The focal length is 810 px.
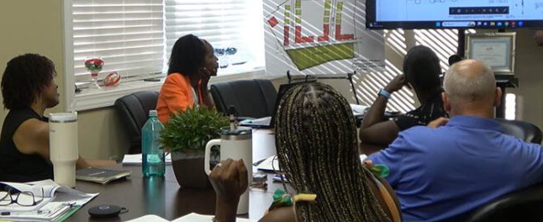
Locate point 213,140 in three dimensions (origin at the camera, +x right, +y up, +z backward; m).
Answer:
(-0.18, -0.09, -2.57)

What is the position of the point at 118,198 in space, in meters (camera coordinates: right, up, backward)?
(-0.50, -0.28, -2.63)

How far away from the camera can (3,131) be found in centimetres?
308

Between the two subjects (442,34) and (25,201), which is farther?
(442,34)

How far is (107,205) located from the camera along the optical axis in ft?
8.13

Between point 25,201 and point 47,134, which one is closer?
point 25,201

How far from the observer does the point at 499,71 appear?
5.21 meters

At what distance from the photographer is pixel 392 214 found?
1777 mm

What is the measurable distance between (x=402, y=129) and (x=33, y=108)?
153 cm

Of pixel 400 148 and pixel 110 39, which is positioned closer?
pixel 400 148

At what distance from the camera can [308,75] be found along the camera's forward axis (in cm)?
577

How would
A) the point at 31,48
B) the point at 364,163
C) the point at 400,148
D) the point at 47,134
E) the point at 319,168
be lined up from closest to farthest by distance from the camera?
the point at 319,168 < the point at 364,163 < the point at 400,148 < the point at 47,134 < the point at 31,48

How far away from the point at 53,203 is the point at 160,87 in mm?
2799

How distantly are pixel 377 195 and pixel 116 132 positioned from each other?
3.38 m

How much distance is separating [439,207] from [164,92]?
7.37 ft

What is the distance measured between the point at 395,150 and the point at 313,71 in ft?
10.8

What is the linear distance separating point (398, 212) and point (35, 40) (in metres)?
3.00

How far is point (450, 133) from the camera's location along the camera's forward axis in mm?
2523

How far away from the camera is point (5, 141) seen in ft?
10.0

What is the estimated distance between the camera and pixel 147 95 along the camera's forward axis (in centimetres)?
491

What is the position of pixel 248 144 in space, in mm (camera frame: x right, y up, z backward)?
(-73, -104, -2556)

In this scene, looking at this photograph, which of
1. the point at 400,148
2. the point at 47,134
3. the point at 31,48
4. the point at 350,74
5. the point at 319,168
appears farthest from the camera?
the point at 350,74

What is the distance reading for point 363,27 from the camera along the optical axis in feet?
19.3
